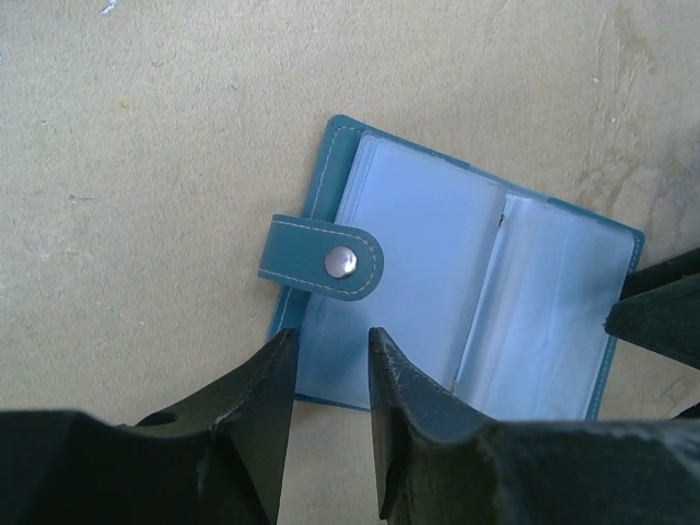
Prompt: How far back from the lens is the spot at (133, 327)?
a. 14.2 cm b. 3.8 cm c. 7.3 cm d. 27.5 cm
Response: a

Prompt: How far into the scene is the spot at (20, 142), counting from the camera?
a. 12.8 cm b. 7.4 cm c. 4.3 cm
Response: a

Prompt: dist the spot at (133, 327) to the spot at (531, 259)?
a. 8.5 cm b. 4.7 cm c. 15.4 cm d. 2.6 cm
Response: c

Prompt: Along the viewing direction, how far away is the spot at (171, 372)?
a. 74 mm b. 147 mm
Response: b

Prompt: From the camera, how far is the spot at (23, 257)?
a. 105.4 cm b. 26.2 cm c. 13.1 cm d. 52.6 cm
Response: c

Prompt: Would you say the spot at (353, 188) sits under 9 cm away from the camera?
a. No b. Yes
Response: a

